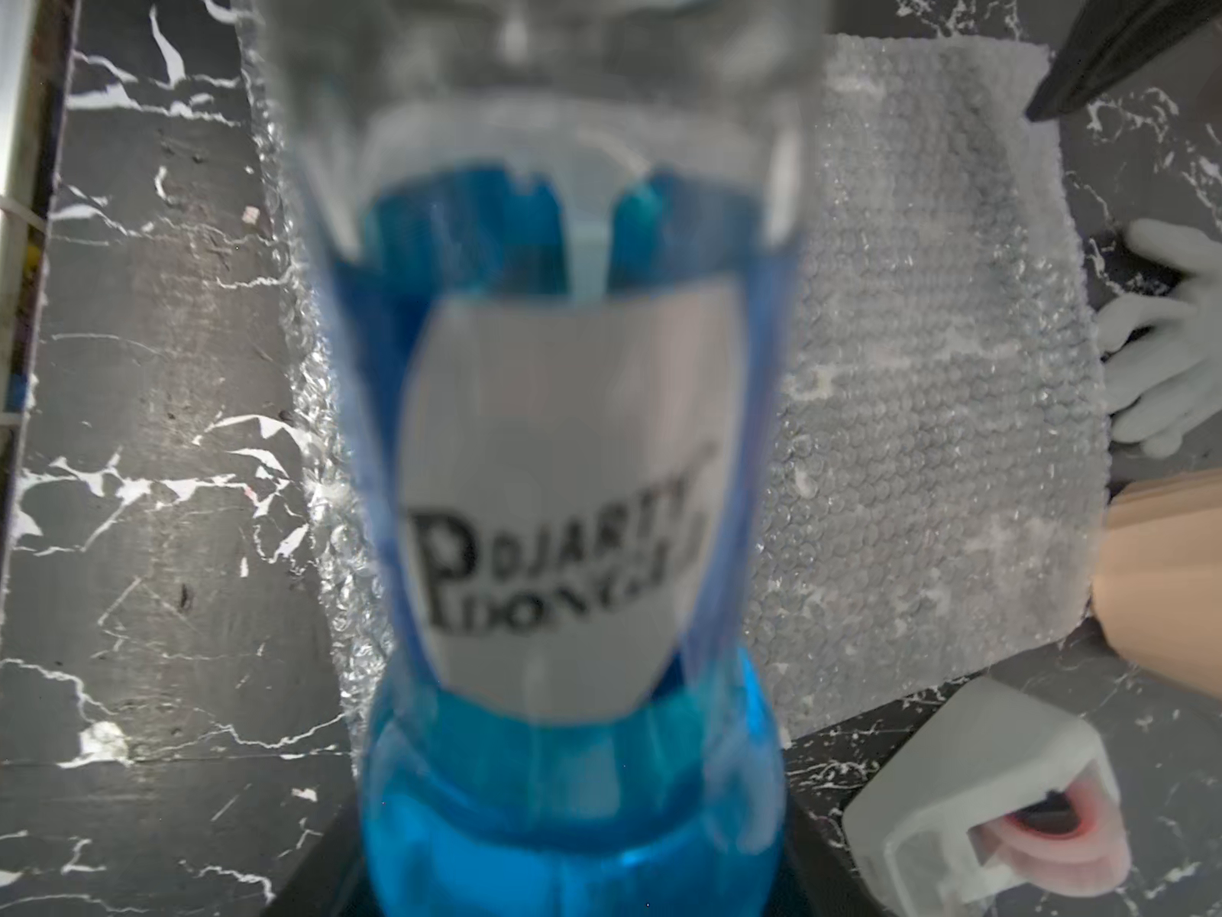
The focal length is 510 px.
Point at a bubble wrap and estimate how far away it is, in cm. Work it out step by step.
Location: (934, 494)
Endpoints: (906, 693), (999, 41)
Span in the image = √((999 − 906)² + (693 − 41)²) = 659 px
True span ≈ 35.1 cm
Distance = focal length × true span ÷ span in the image = 510 × 35.1 ÷ 659 = 27.2 cm
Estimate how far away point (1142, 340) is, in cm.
30.3
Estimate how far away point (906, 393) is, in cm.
27.1
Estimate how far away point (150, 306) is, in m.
0.171
